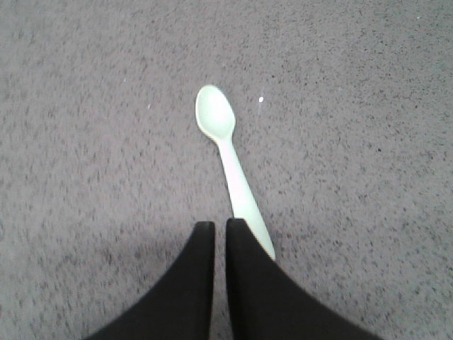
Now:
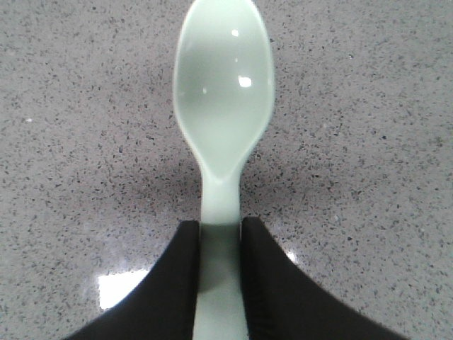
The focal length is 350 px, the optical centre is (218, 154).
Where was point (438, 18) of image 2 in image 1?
[407, 69]
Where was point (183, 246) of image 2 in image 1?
on the gripper
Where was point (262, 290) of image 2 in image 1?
on the gripper
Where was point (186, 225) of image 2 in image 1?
on the gripper
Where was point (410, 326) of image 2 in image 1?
out of view
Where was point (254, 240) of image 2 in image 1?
on the gripper
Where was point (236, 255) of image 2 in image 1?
on the gripper
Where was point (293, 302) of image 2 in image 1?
on the gripper
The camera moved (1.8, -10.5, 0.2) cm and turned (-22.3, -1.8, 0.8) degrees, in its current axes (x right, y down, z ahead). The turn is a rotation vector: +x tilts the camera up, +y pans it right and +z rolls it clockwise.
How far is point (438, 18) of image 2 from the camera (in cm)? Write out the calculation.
In image 1: (407, 69)
Lens distortion: small
Corrected for the turn = (407, 69) rotated by (22.3, 1.8, -0.8) degrees = (460, -107)
Disparity in y = -107 - 18 = -125 px
Pixels from centre = -107 - 154 = -261 px
Depth = (focal length * move down - pixels from centre * move ahead) / disparity = (350 * (-10.5) - (-261) * 0.2) / (-125) = (-3675 - (-52.2)) / (-125) = -3622.8 / (-125) = 29.0 cm
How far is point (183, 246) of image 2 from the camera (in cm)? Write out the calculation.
In image 1: it moves with the camera, so can't triangulate
Depth by eye ~ 9.6 cm
